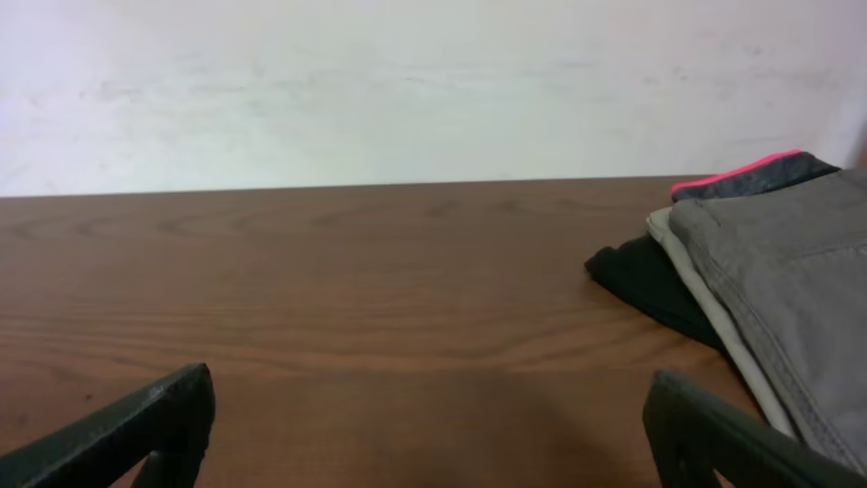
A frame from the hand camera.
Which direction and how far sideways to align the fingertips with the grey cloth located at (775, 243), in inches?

right by 12.2

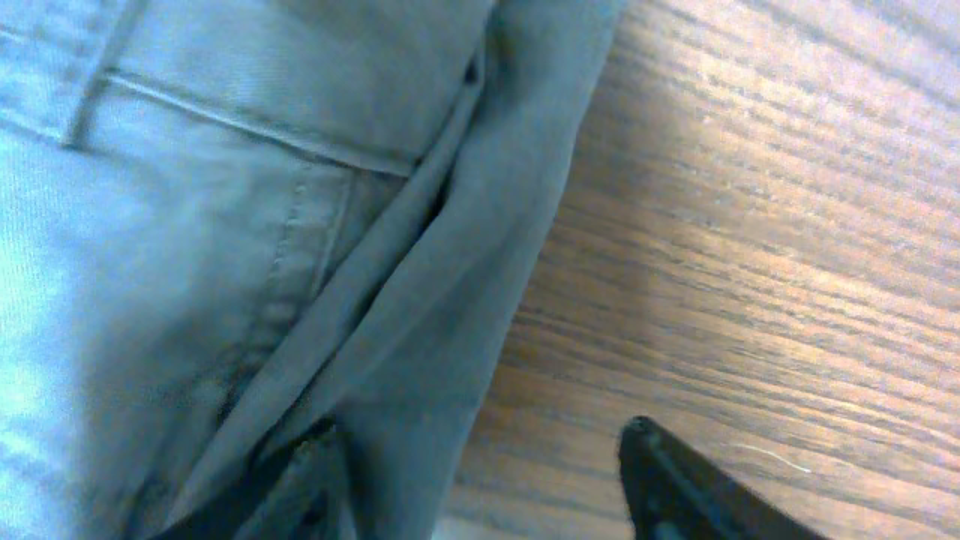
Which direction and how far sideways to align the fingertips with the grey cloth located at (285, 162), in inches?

left by 1.5

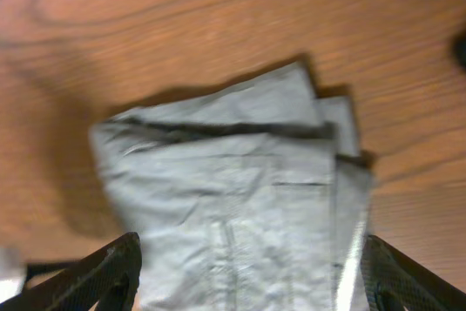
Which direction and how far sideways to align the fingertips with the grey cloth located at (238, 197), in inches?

left by 0.5

